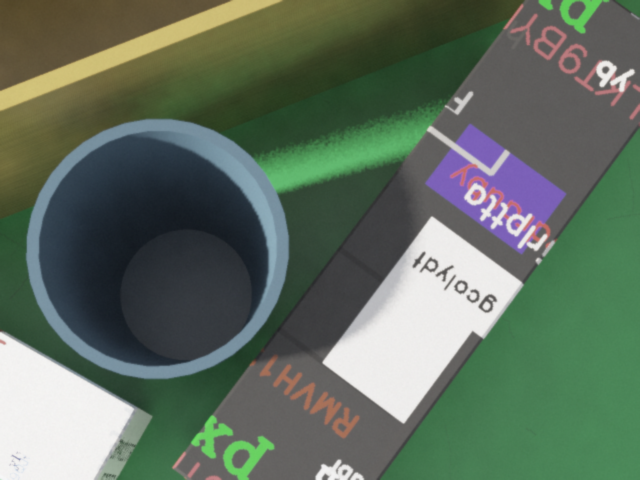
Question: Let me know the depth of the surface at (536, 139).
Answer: 490 millimeters.

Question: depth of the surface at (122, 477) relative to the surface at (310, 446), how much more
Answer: 88 millimeters.

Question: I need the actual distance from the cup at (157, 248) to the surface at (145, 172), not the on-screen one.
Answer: 67 millimeters.

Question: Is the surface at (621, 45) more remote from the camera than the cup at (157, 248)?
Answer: Nope.

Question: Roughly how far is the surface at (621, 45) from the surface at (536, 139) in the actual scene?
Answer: 34 millimeters.

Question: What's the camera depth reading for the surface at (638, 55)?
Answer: 493 millimeters.

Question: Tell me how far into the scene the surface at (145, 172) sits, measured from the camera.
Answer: 509 millimeters.

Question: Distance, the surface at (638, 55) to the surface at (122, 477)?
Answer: 200 millimeters.

